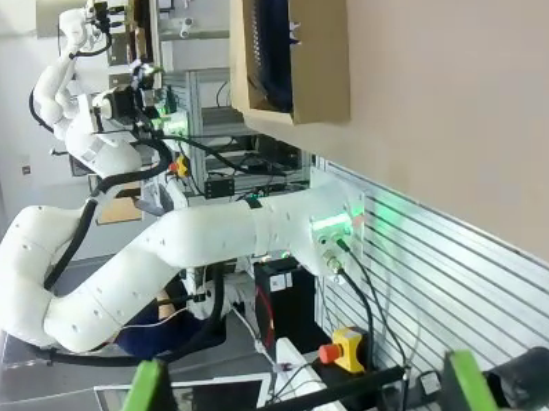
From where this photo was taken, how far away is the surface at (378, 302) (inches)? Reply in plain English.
The estimated depth of the surface at (378, 302) from the camera is 36.6 in.
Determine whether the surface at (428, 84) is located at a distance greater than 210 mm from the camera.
Yep.
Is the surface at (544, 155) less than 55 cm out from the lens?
Yep.
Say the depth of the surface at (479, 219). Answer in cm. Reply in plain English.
The range from the camera to the surface at (479, 219) is 46.1 cm.
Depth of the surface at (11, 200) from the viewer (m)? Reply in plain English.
The distance between the lens and the surface at (11, 200) is 5.077 m.
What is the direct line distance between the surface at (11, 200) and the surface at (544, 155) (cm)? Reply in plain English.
Between the surface at (11, 200) and the surface at (544, 155), the distance is 568.1 cm.
